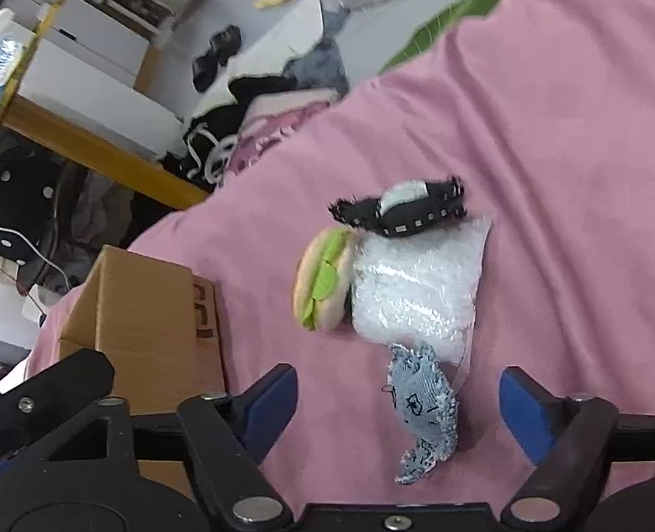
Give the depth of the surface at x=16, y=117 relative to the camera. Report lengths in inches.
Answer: ~32 in
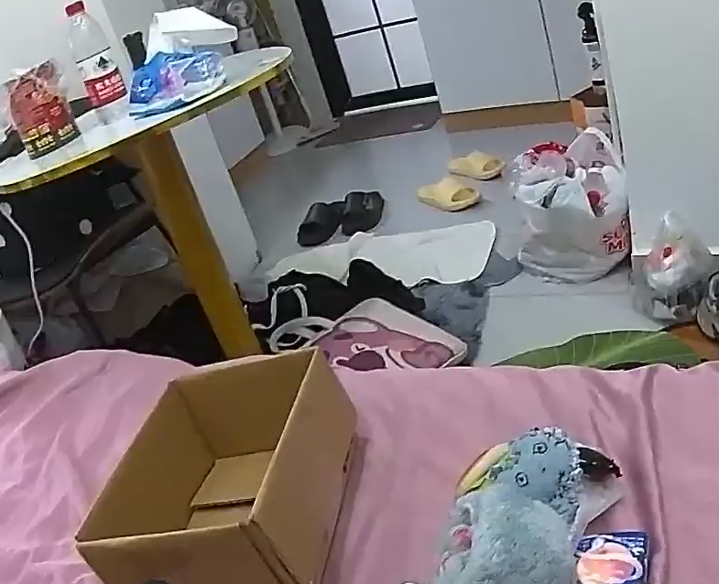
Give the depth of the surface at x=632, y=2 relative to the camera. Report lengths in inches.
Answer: ~48 in
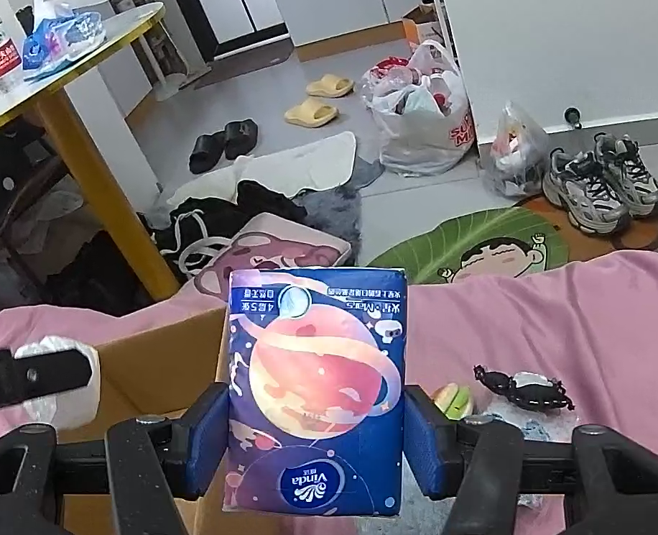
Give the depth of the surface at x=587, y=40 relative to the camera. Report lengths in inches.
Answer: ~44 in
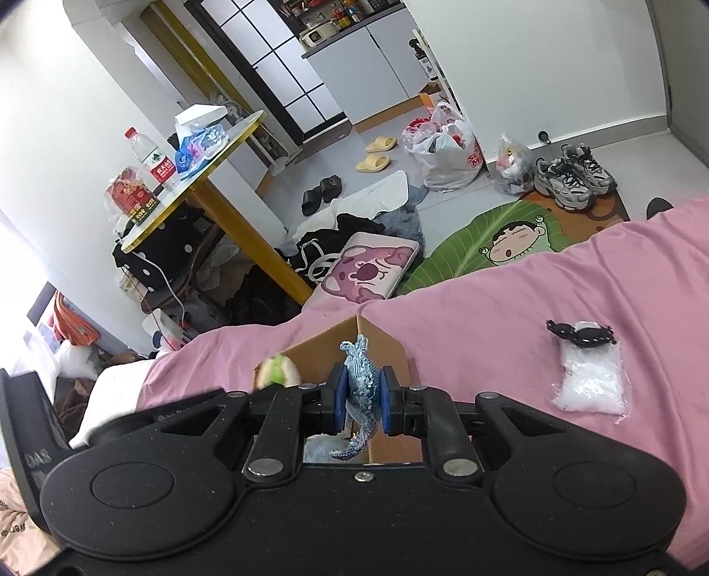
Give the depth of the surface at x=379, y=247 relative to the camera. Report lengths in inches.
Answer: ~46 in
